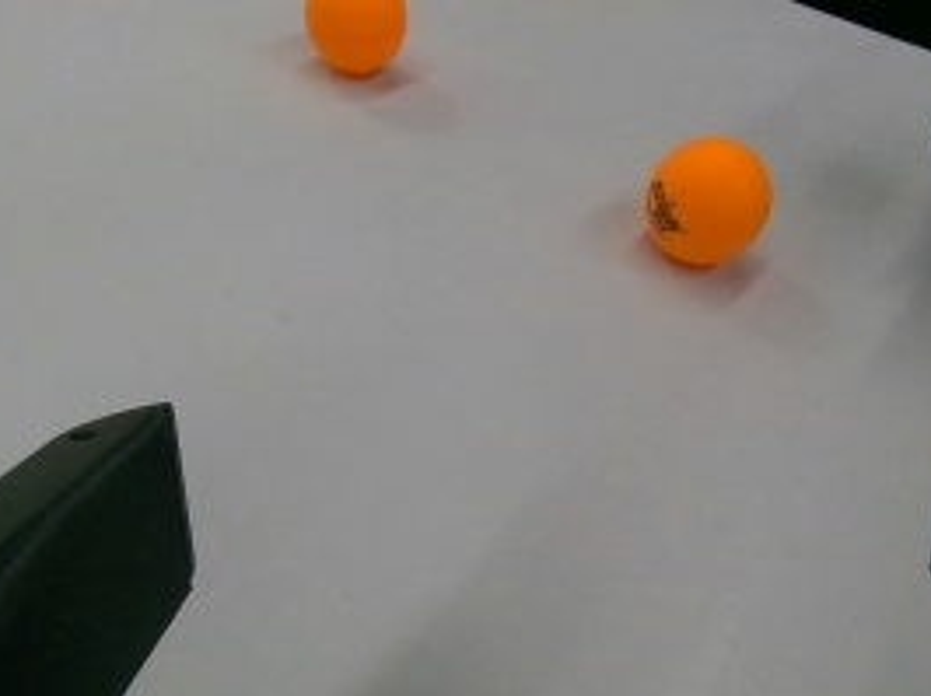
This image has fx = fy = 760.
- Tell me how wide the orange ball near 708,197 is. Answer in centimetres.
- I'd put it at 4 cm.
